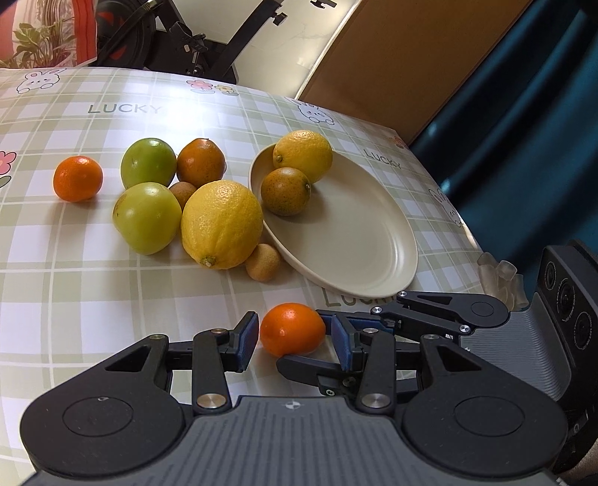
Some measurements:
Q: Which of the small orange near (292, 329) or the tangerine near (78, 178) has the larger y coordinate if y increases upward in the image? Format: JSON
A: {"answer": "the tangerine"}
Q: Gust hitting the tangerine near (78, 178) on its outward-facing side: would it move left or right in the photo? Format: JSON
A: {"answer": "right"}
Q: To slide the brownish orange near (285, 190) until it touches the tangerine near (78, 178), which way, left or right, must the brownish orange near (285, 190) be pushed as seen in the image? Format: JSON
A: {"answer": "left"}
